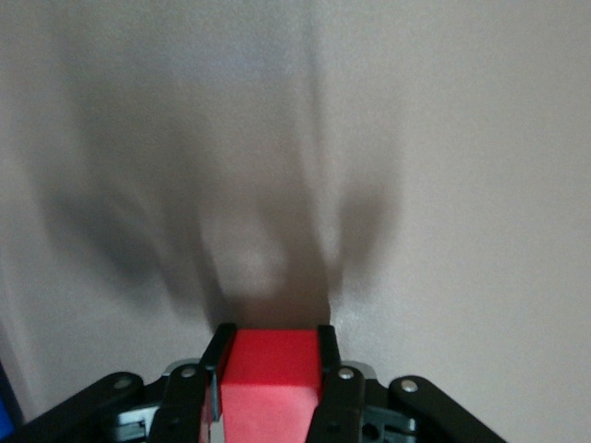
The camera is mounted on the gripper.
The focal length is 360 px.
Prompt: the depth at pixel (428,237) in m? Format: JSON
Response: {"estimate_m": 0.146}

Prompt: Pixel (560,235) and pixel (94,306): distance in m? Format: JSON
Response: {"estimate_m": 0.200}

Prompt: How far off is pixel (143,231) from whoever took this picture in m? Format: JSON
Response: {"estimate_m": 0.144}

